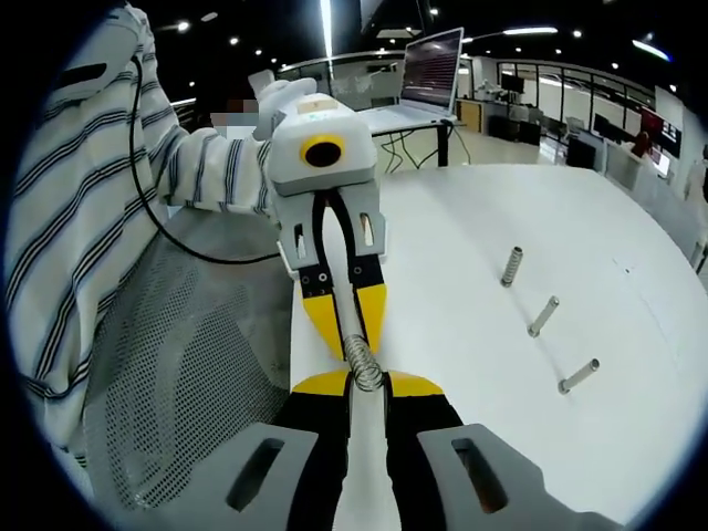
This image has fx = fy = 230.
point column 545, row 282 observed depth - 25.6cm
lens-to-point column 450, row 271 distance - 29.9cm
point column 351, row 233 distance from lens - 17.1cm
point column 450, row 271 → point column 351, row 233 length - 18.2cm
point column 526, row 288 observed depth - 25.7cm
